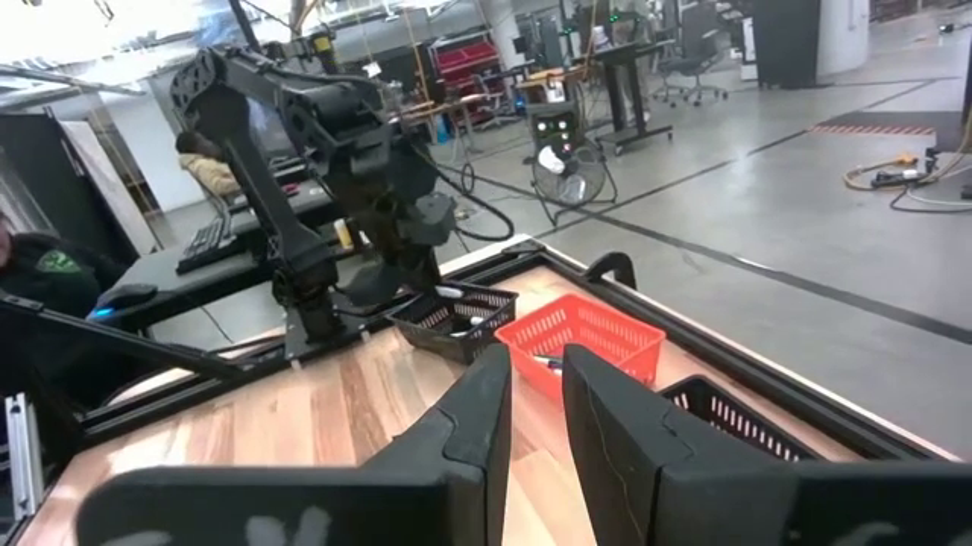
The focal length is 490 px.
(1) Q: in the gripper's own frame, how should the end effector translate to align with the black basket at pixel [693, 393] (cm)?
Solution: Right: 16 centimetres, then down: 18 centimetres
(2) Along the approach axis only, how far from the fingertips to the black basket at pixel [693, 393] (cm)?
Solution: Approx. 25 centimetres
